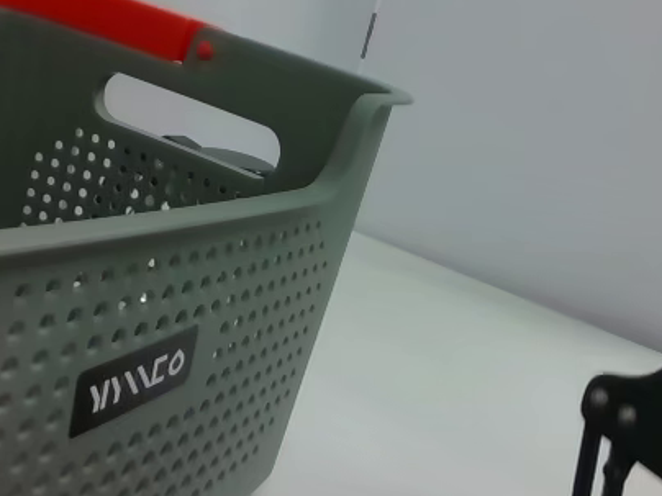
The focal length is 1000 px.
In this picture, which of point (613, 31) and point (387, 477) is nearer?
point (387, 477)

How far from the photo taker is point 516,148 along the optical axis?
0.91 metres

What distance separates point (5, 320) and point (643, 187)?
0.72 m

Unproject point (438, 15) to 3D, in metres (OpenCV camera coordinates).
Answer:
(0.098, -0.214, 0.921)

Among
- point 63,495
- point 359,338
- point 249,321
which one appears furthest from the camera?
point 359,338

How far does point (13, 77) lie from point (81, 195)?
2.81 inches

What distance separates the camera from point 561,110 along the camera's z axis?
89.1 cm

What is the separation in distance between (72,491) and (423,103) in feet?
2.29

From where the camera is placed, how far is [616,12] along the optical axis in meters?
0.86

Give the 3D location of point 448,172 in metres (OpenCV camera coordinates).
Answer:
(0.110, -0.071, 0.942)

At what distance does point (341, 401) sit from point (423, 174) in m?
0.41

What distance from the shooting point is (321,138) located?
46.3 cm

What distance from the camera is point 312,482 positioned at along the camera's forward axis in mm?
487

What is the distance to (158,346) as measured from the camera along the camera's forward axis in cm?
31.0

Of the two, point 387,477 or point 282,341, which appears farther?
point 387,477

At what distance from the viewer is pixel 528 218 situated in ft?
3.01

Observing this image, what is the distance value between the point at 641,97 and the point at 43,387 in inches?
27.81

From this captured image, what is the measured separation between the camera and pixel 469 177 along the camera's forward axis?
3.066 feet

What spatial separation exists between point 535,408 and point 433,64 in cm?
38.9

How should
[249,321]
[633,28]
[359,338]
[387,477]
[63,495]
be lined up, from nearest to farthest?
[63,495]
[249,321]
[387,477]
[359,338]
[633,28]

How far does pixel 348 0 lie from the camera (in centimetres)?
88.4

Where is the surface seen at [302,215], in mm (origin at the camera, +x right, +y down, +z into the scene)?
(-11, -12, 372)

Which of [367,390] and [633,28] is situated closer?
[367,390]
